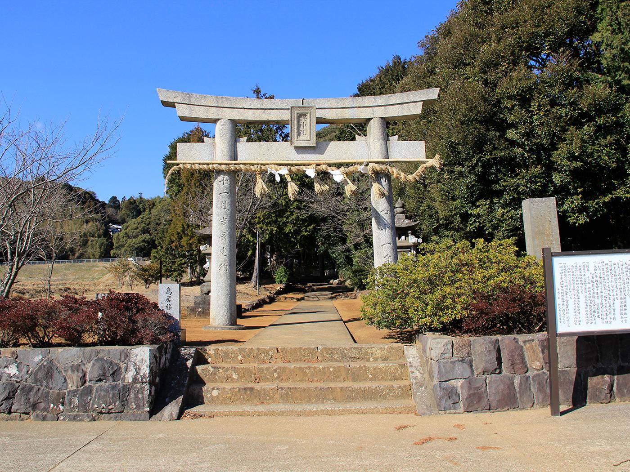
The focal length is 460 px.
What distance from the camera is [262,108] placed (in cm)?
925

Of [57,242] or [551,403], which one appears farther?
[57,242]

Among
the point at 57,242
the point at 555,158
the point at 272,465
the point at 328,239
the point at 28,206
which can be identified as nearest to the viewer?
the point at 272,465

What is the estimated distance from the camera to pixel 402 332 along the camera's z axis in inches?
281

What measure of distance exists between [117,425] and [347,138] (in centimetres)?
2260

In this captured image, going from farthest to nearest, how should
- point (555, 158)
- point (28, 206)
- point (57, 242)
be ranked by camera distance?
point (57, 242) > point (555, 158) > point (28, 206)

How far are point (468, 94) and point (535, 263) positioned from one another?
8.06 meters

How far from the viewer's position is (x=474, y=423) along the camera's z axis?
15.7 feet

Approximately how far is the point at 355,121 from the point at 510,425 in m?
6.43

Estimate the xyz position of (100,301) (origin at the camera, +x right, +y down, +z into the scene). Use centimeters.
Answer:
(-276, 85, 596)

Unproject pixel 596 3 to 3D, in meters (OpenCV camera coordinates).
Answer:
(7.85, -6.49, 12.95)

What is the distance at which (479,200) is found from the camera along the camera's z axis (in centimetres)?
1405

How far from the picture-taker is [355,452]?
4066mm

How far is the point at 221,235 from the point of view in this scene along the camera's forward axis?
918 cm

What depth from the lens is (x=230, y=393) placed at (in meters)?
5.60

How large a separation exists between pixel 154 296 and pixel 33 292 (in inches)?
383

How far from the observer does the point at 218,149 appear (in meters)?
9.24

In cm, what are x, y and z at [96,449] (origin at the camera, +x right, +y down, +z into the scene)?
(-200, 196, 424)

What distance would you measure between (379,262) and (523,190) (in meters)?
6.22

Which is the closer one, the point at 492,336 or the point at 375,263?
the point at 492,336

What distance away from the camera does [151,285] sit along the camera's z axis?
101 ft

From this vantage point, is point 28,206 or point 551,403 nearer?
point 551,403

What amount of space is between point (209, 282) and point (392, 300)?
413 inches
